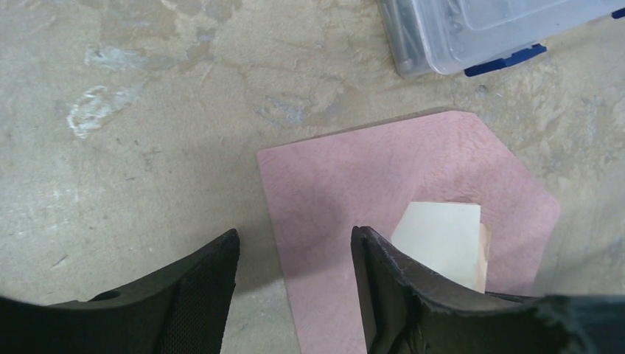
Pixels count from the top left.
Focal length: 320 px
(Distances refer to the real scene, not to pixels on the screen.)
Q: How far does pixel column 124, row 93 sit from pixel column 388, row 125?
A: The distance is about 12.5 cm.
Q: Depth estimate for pixel column 63, row 140, please.
A: That's 12.5 cm.
Q: Tell me which of pixel column 37, row 69 and pixel column 388, row 125 sits nearer to the lens.
A: That's pixel column 37, row 69.
Q: what depth is pixel column 293, row 169 at
A: The depth is 15.7 cm.
Q: please estimate depth for pixel column 421, row 324
A: It's 6.1 cm away.
